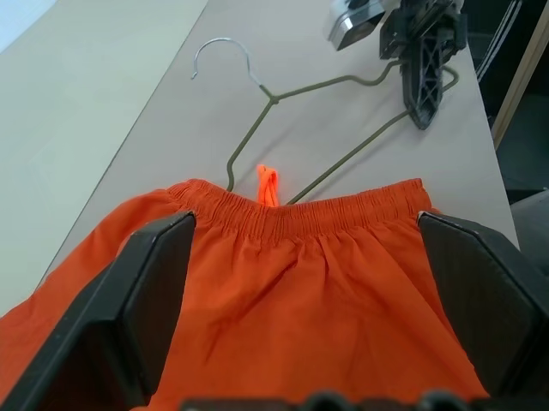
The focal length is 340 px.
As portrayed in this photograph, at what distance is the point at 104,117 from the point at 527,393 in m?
0.47

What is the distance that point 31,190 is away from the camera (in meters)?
0.38

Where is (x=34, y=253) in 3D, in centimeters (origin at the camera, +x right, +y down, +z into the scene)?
(-23.0, 4.7, 31.9)

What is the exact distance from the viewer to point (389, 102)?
1.106 feet

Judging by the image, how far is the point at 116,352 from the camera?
0.203 feet

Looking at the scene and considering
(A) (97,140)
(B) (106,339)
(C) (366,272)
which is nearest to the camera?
(B) (106,339)

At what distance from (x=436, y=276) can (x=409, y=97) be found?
0.802ft

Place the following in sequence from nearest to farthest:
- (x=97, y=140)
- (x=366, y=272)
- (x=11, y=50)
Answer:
(x=366, y=272) → (x=97, y=140) → (x=11, y=50)

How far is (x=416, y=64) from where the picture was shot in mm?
293

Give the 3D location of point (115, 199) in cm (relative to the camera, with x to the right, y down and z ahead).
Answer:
(-16.0, -0.6, 33.7)

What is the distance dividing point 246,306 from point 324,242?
0.07 meters

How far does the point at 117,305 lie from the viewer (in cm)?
6.1

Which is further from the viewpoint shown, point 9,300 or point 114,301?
point 9,300

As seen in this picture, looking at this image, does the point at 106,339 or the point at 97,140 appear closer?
the point at 106,339

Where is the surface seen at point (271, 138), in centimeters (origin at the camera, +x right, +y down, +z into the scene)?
(-0.3, -6.7, 33.8)

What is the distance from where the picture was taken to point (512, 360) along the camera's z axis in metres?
0.07

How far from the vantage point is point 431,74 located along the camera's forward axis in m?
0.30

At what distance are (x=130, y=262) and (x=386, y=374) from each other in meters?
0.18

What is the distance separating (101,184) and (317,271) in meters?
0.25

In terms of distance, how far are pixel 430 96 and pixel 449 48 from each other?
0.05m

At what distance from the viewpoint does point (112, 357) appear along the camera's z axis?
62mm

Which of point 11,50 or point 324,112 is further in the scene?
point 11,50

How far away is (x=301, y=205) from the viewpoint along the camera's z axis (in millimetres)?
271
